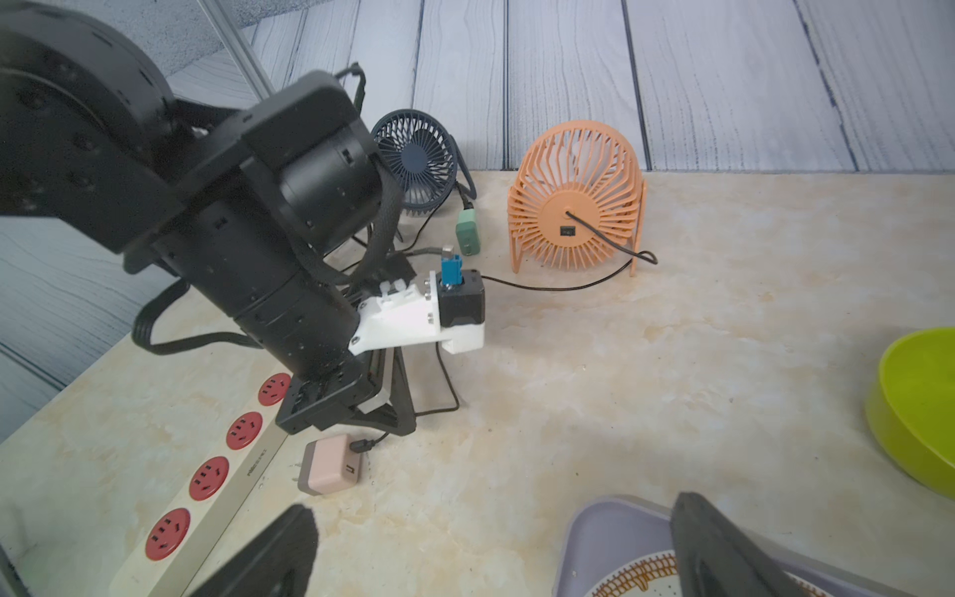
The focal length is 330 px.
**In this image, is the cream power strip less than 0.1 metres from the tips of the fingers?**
no

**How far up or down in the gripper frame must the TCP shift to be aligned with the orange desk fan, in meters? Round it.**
0.03 metres up

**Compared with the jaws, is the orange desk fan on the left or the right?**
right

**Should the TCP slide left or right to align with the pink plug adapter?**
left

